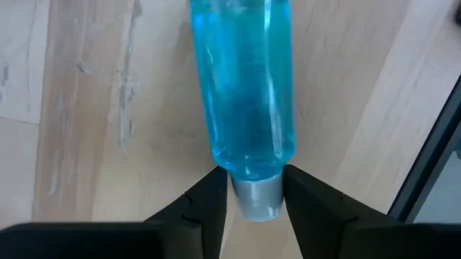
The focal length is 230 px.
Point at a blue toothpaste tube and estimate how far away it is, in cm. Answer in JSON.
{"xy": [245, 93], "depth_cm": 8.2}
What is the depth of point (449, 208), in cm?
13.9
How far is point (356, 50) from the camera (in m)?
0.106
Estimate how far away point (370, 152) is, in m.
0.124
